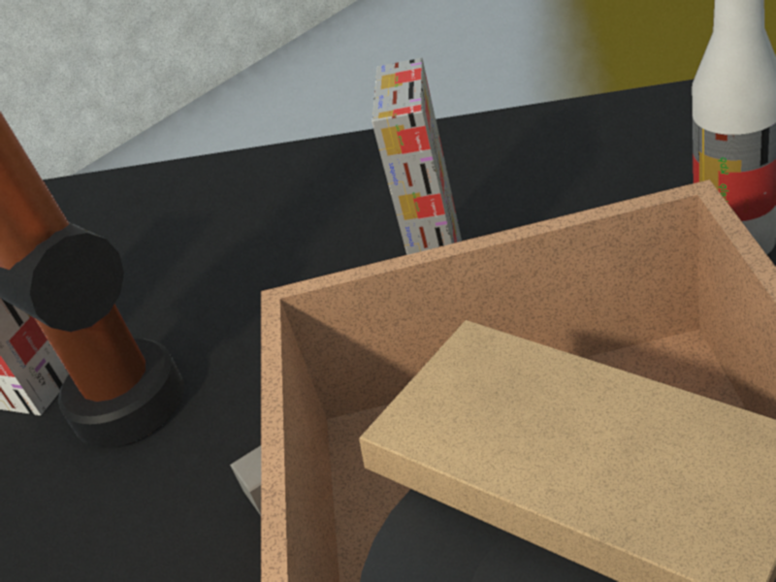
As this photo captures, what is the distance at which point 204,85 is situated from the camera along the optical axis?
3.174 meters

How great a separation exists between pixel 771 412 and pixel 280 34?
3.040 meters

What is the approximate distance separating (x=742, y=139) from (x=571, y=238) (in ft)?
0.494

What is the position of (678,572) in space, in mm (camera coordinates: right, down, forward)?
(123, 119, 383)

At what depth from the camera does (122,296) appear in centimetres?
84.8

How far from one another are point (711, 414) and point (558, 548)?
105 mm

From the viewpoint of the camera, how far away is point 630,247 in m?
0.596

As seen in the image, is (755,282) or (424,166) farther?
(424,166)

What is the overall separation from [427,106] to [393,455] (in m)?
0.302

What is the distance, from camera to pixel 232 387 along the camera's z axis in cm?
71.6

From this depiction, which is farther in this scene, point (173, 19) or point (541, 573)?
point (173, 19)

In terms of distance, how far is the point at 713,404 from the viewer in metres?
0.458

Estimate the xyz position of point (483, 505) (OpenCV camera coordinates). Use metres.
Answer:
(0.046, 0.104, 0.438)

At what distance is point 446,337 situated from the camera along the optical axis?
626mm

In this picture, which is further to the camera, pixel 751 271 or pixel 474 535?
pixel 751 271

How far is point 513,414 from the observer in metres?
0.468

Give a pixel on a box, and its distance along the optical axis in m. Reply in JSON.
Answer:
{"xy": [413, 156], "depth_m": 0.645}

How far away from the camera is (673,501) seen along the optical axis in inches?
16.27
